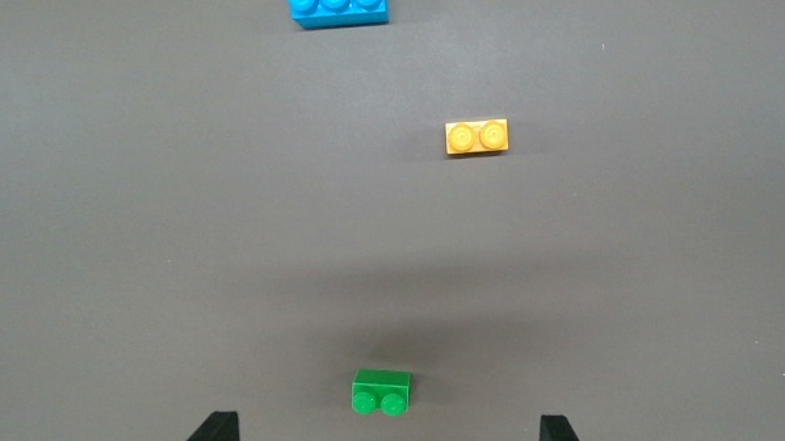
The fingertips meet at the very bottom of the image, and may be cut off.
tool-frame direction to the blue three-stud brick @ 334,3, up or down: up
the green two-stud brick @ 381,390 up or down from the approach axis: down
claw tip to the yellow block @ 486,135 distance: 392 millimetres
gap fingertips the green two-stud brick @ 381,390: 424 millimetres
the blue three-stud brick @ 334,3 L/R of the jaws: left
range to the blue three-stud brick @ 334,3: 490 millimetres
